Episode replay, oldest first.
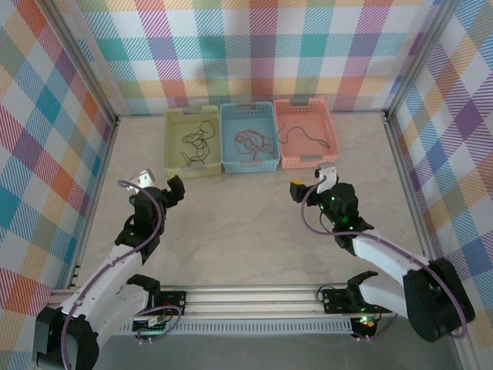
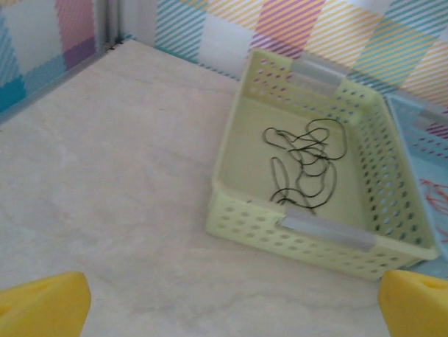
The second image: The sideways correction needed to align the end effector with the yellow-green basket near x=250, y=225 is 0.7 in to the right.
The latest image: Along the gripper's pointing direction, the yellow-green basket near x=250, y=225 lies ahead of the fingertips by 5.8 in.
